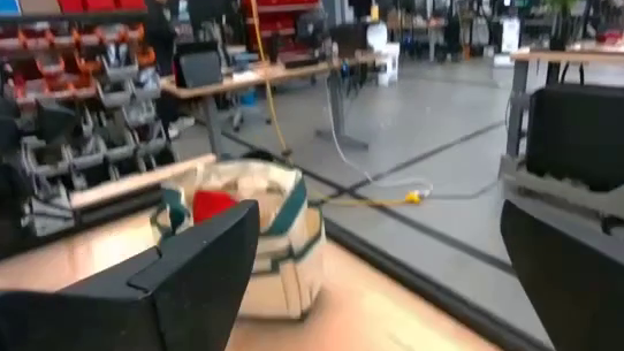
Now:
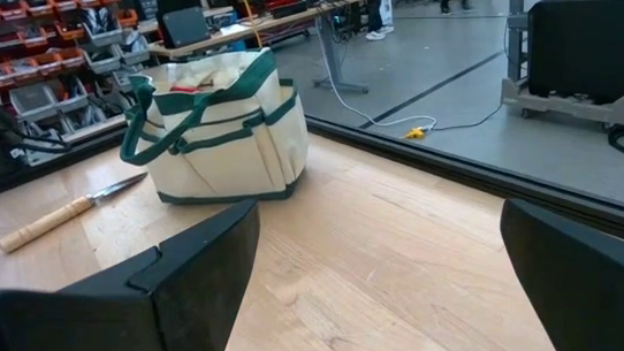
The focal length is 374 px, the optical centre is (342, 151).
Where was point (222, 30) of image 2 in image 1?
[234, 75]
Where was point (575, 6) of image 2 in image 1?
[575, 98]
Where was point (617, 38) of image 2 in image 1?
[614, 132]
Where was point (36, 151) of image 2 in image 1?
[44, 216]
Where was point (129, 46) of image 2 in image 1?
[142, 83]
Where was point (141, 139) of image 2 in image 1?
hidden
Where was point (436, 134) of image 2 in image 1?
[433, 202]
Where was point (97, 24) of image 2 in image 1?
[115, 59]
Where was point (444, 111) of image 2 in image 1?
[442, 177]
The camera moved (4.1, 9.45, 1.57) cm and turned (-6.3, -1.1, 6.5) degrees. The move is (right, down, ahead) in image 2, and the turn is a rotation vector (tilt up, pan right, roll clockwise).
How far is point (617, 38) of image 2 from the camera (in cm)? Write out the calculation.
In image 1: (614, 132)
Lens distortion: small
Without the rotation = (614, 132) rotated by (6.3, 1.1, -6.5) degrees = (623, 58)
Disparity in y = 58 - 38 = 20 px
Pixels from centre = 58 - 151 = -93 px
Depth = (focal length * move down - pixels from centre * move ahead) / disparity = (374 * 9.45 - (-93) * 1.57) / 20 = (3534.3 - (-146.01)) / 20 = 3680.31 / 20 = 184.0 cm
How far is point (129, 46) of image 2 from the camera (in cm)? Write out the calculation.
In image 1: (142, 83)
Lens distortion: small
Without the rotation = (142, 83) rotated by (6.3, 1.1, -6.5) degrees = (138, 64)
Disparity in y = 64 - 46 = 18 px
Pixels from centre = 64 - 151 = -87 px
Depth = (focal length * move down - pixels from centre * move ahead) / disparity = (374 * 9.45 - (-87) * 1.57) / 18 = (3534.3 - (-136.59)) / 18 = 3670.89 / 18 = 203.9 cm
